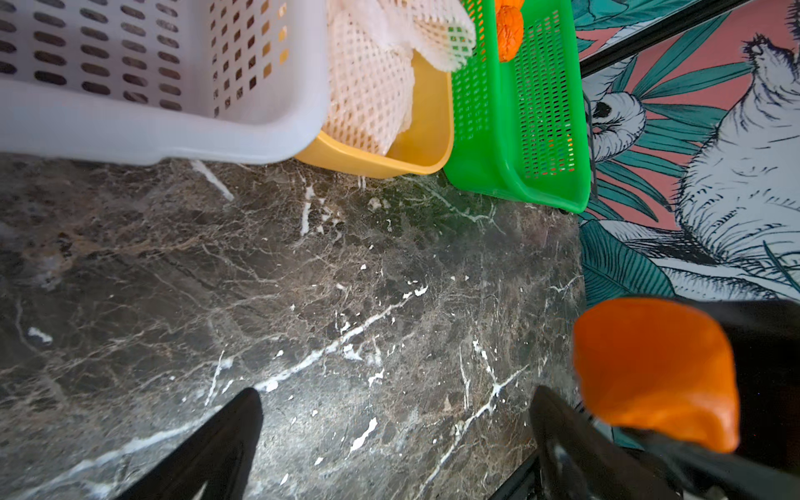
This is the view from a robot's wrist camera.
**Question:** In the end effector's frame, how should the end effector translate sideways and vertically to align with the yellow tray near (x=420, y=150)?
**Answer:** right 1.0 in / up 1.6 in

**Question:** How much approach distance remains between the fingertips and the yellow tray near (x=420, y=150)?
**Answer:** around 8.3 in

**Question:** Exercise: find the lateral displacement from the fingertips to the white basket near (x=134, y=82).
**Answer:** left 6.0 in

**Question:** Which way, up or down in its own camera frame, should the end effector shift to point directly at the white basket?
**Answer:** up

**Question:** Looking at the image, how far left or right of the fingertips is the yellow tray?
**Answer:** right 1.0 in

